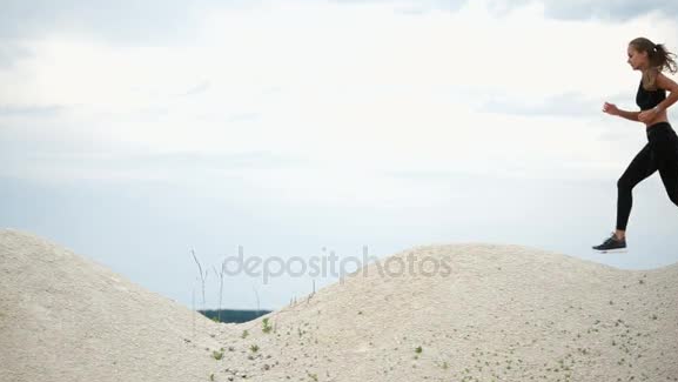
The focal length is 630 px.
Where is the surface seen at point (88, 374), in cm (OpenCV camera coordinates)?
(-616, 451, 1560)

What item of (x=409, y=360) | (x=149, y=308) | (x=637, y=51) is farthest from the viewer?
(x=149, y=308)

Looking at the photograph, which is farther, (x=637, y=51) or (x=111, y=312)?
(x=111, y=312)

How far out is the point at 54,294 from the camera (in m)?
17.9

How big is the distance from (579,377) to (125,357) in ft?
37.7

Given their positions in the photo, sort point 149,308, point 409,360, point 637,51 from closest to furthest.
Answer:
point 637,51
point 409,360
point 149,308

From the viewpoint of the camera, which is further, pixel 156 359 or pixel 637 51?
pixel 156 359

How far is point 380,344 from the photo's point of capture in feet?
56.0

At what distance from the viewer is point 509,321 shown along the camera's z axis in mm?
17447

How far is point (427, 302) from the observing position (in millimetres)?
18457

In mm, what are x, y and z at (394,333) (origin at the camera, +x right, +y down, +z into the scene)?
(1517, 3906, 17438)

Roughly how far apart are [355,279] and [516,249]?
5.47 meters

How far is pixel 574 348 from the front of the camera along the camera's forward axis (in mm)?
16497

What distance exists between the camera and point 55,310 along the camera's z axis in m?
17.3

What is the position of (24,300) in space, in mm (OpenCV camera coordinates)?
(-8531, 2962, 17177)

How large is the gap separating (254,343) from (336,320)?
8.46 ft

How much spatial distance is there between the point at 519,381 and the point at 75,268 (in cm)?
1330

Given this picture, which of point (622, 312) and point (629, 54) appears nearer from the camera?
point (629, 54)

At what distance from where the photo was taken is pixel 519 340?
16.7m

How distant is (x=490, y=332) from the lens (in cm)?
1702

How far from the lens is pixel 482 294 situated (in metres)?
18.5

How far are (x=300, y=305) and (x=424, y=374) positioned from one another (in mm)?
6498

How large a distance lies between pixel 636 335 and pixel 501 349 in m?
3.96
